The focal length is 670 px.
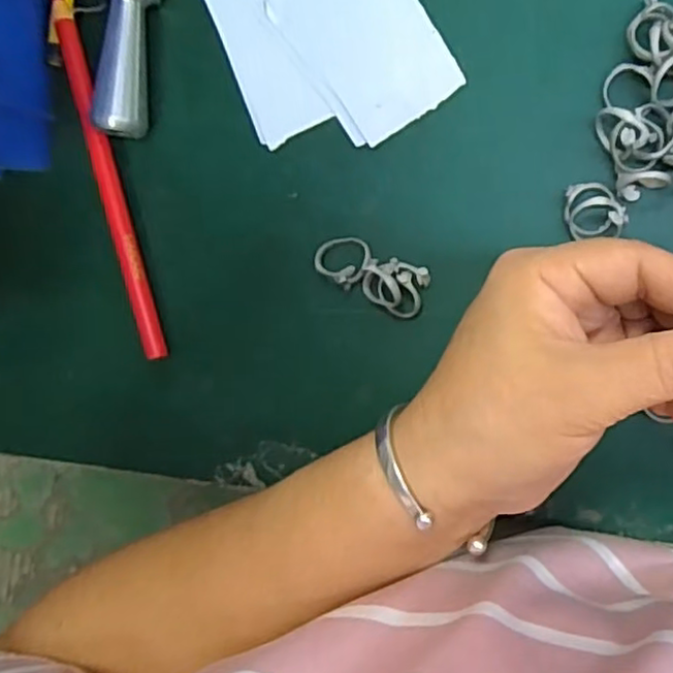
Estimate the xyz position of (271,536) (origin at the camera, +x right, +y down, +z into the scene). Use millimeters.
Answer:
(-18, 66, 236)

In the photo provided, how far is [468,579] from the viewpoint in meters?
0.227

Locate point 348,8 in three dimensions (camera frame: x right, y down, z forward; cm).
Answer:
(0.9, -14.4, 30.2)

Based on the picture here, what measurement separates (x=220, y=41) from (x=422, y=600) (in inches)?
10.02

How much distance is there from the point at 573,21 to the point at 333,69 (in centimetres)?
10.7

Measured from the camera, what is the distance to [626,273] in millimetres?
191

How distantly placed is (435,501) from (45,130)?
25.9cm

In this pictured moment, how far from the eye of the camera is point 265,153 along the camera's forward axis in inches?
12.74

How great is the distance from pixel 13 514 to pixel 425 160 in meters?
1.346

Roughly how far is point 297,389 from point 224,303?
0.173 ft

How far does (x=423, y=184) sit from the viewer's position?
0.298 metres

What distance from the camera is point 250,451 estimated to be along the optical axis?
341mm

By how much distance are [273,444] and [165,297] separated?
0.283ft

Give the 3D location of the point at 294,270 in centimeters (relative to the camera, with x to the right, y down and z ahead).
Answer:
(-1.4, -3.0, 32.2)

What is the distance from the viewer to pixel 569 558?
0.247 meters

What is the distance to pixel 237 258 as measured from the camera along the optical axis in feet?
1.088

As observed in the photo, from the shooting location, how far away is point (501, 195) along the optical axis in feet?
0.960

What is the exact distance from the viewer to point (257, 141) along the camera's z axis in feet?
1.061
